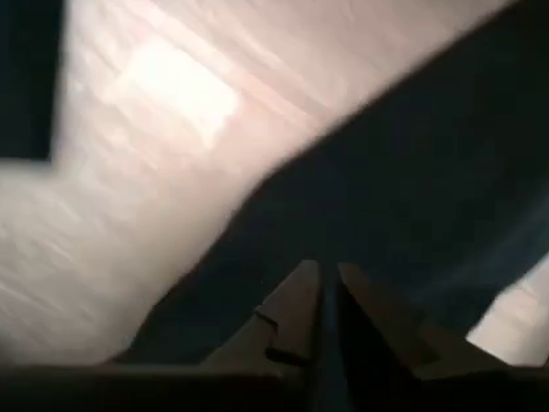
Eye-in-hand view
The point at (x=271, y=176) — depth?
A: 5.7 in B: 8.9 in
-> B
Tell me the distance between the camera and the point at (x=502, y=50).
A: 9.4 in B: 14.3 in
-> A
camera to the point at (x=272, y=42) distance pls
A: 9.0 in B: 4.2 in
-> A
